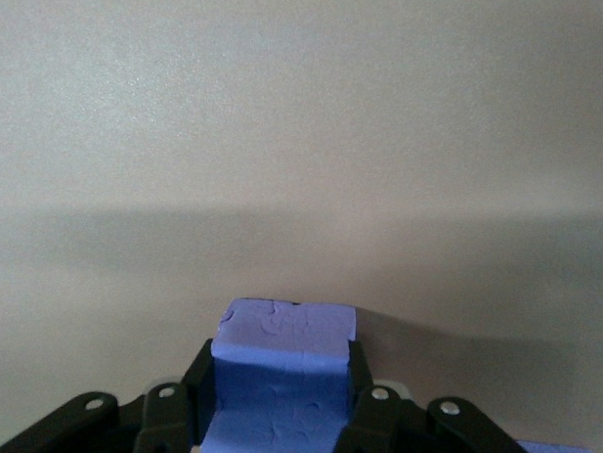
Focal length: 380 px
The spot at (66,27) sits 18.1 cm from the camera.
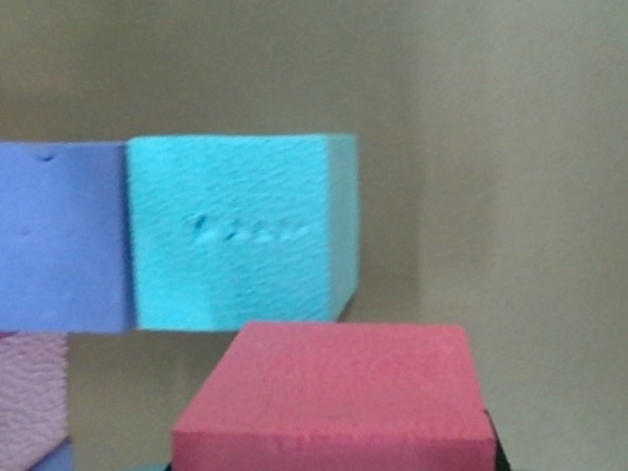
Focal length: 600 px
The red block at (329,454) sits 10.9 cm from the camera.
